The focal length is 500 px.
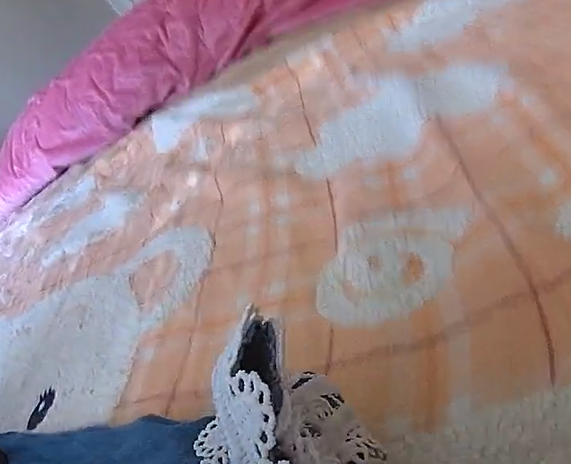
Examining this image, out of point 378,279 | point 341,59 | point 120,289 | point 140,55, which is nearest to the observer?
point 378,279

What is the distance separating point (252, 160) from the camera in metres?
0.36

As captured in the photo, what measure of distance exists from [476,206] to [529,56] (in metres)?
0.15

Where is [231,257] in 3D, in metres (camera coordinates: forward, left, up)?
(0.274, 0.030, -0.014)

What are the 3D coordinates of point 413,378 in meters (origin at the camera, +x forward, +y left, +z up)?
(0.145, -0.040, -0.044)

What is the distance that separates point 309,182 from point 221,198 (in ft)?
0.25

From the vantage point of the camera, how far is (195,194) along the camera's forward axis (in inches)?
14.76

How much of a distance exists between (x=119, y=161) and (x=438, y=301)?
56.7cm

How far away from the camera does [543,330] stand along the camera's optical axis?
0.426 feet

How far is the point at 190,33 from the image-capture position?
794 mm

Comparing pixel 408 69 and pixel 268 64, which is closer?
pixel 408 69

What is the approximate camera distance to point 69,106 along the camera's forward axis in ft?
2.94

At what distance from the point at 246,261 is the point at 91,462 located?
129mm

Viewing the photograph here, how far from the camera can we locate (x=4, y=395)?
1.086ft

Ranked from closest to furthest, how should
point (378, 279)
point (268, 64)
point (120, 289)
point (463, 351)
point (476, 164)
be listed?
point (463, 351)
point (378, 279)
point (476, 164)
point (120, 289)
point (268, 64)

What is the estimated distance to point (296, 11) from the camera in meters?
0.70

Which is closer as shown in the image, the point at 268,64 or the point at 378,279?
the point at 378,279

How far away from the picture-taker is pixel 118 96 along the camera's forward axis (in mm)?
856

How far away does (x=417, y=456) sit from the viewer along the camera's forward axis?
0.395 ft

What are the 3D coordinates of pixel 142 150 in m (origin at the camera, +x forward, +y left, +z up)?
(0.587, 0.173, 0.104)

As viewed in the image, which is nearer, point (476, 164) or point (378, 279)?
point (378, 279)

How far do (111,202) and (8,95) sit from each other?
2.33 meters
